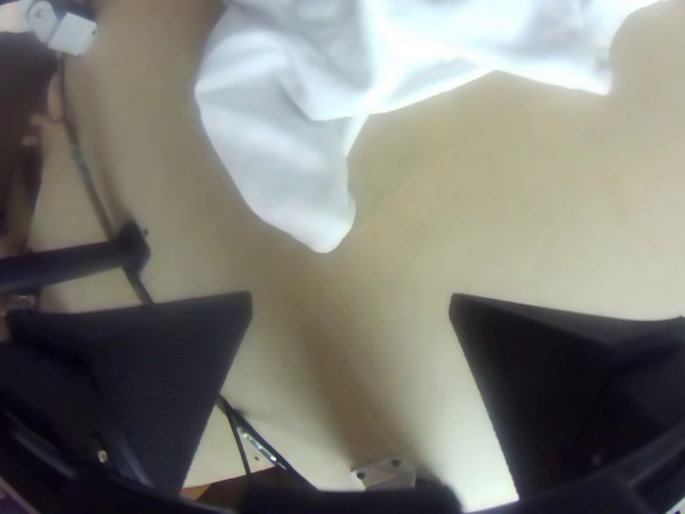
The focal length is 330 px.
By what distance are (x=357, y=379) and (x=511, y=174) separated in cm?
17.8

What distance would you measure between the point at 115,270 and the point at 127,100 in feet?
0.596

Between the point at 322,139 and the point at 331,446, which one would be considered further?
the point at 331,446

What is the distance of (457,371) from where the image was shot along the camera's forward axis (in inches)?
8.33

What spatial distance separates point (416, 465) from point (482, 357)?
21.6 centimetres

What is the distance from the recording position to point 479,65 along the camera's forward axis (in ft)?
0.512

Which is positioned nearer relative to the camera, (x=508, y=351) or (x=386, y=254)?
(x=508, y=351)

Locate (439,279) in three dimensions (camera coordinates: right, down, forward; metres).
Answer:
(0.061, 0.015, 0.203)

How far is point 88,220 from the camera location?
30.3 cm

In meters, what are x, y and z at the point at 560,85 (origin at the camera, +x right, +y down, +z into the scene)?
(0.142, -0.107, 0.154)

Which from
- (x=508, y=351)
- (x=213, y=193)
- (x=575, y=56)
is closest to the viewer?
(x=508, y=351)

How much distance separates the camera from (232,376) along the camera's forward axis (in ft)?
0.883

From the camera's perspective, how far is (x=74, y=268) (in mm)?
204

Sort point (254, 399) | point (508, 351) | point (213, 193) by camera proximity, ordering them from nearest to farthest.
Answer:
point (508, 351) < point (213, 193) < point (254, 399)

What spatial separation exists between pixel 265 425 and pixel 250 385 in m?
0.046

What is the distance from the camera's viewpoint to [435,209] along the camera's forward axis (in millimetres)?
196

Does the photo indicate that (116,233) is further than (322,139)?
Yes

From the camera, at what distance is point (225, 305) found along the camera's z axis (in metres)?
0.089

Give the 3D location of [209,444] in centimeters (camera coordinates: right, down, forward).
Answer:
(-15.1, 22.0, 30.8)

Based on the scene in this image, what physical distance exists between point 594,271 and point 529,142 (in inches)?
3.88

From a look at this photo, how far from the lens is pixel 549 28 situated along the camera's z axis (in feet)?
0.443

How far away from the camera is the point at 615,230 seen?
16.2cm

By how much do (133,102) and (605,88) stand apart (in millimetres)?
398
